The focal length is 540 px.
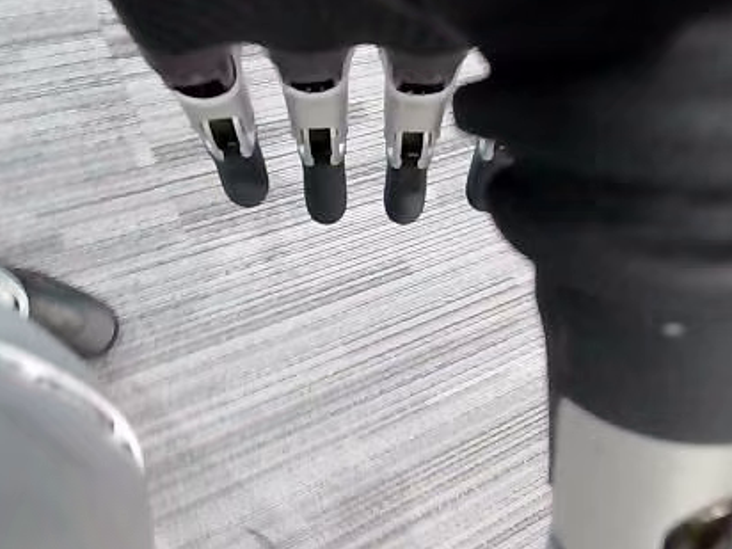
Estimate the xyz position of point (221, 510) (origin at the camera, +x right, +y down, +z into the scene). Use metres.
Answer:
(-0.145, 0.236, 0.517)

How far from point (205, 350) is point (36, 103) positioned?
0.280m

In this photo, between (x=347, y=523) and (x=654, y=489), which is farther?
(x=347, y=523)

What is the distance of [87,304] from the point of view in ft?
1.645

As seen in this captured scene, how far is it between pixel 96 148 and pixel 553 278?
22.83 inches

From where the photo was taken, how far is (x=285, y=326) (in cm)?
57.8

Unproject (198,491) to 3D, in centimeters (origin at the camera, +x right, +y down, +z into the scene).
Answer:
(-16.6, 21.4, 51.4)

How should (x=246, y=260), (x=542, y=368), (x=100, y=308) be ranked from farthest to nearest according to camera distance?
(x=542, y=368), (x=246, y=260), (x=100, y=308)

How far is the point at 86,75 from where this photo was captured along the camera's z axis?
1.861 ft

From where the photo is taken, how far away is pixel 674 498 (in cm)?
6.6

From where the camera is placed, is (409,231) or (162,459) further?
(409,231)

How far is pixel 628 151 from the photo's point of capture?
5.3 centimetres

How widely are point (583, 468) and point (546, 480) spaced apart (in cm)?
64.2

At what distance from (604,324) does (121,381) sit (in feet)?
1.745

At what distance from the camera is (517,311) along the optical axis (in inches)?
26.68

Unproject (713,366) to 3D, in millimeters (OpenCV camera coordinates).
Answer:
(39, 10, 58)

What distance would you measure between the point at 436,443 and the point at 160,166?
421 mm

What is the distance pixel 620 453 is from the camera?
66mm

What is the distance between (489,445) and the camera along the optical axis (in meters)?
0.624

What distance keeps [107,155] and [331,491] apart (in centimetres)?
40.8

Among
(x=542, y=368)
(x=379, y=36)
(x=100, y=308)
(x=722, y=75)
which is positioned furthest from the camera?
(x=542, y=368)

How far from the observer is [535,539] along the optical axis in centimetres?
61.7

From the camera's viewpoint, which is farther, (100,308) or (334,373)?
(334,373)
